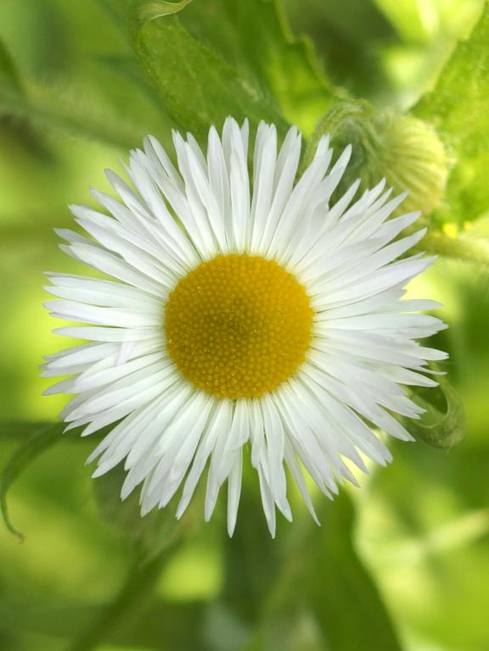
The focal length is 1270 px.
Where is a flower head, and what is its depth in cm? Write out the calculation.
Pixel: (240, 322)
Opposite edges: (98, 475), (379, 183)
Apparent span = sqrt((379 - 98)**2 + (475 - 183)**2) = 405 px
Actual span ~ 1.7 cm
Depth = focal length * actual span / apparent span = 1270 * 1.7 / 405 = 5.3 cm
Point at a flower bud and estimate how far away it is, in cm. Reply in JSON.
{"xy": [391, 153], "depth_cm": 5.7}
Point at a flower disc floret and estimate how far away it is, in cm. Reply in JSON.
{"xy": [238, 326], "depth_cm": 5.3}
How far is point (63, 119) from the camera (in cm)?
7.0
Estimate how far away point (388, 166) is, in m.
0.057
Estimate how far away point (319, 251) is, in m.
0.052
